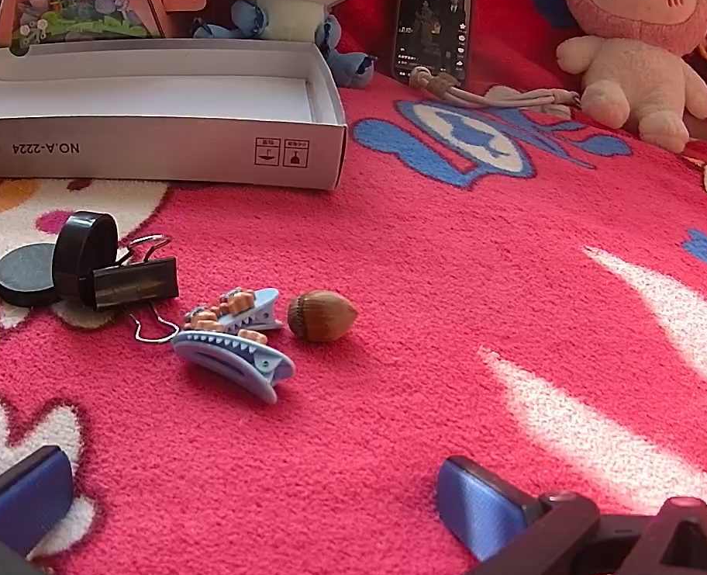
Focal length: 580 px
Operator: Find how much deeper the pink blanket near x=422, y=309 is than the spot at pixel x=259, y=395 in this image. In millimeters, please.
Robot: Around 52 millimetres
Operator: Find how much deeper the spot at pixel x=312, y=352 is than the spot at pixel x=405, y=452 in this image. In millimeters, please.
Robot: Around 32 millimetres
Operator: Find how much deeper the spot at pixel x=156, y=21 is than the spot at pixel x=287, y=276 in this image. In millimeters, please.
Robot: Around 206 millimetres
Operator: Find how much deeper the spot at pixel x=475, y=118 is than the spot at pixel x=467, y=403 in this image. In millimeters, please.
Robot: Around 253 millimetres
